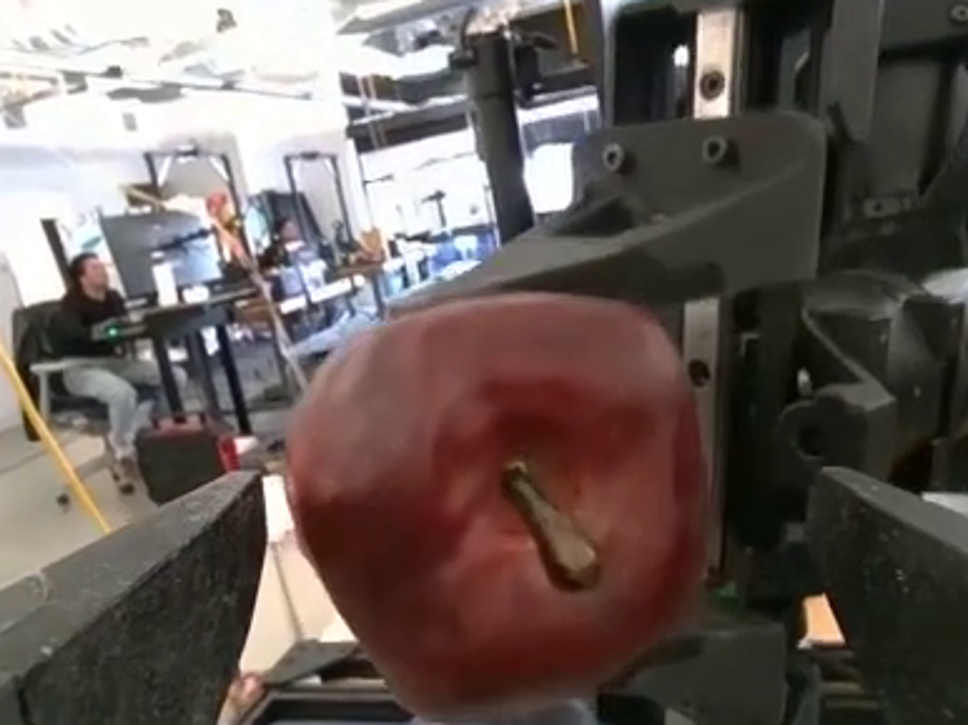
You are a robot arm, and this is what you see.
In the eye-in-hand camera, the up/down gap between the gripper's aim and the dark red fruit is 0.007 meters up.
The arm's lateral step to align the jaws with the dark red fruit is 0.006 meters to the left.
